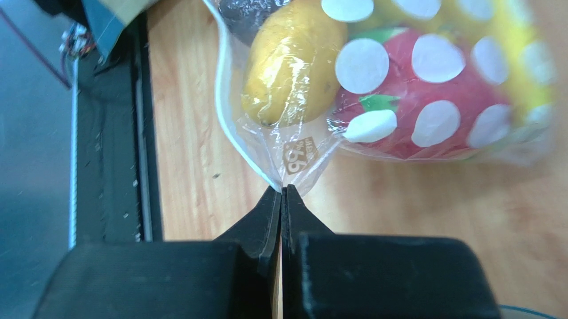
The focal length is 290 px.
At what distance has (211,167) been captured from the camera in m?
0.353

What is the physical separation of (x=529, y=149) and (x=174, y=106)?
39.7cm

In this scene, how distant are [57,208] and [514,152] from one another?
586 millimetres

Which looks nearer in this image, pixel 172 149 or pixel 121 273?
pixel 121 273

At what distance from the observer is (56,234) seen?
1.398 feet

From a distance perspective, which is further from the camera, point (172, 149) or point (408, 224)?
point (172, 149)

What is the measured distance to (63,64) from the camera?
1.693 ft

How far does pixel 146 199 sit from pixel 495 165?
394mm

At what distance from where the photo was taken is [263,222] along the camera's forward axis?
95 millimetres

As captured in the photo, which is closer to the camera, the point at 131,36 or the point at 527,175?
the point at 527,175

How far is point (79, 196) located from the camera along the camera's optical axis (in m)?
0.423

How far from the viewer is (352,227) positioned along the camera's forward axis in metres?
0.276

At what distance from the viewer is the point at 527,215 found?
228 millimetres

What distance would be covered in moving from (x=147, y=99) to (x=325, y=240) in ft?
1.470

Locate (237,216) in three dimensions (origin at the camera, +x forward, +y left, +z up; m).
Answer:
(0.325, 0.049, -0.066)

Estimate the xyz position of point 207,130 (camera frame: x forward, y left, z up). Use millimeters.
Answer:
(367, 93, 36)

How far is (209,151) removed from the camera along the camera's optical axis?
0.359 meters

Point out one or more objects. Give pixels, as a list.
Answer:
- yellow fruit (293, 63)
